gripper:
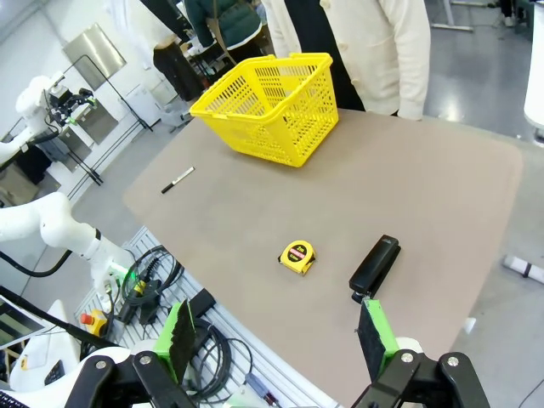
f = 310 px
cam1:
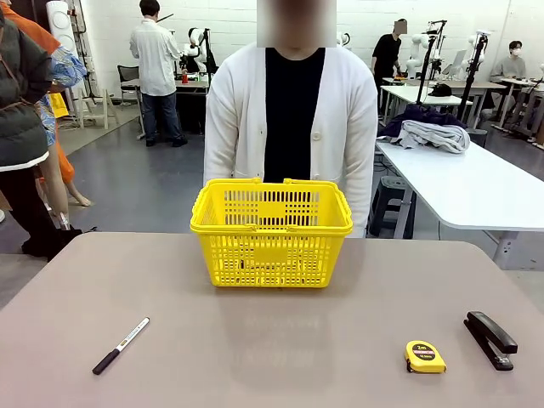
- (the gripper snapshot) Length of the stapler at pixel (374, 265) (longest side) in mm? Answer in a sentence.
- Lengthwise, the stapler at pixel (374, 265) comes in at around 122 mm.
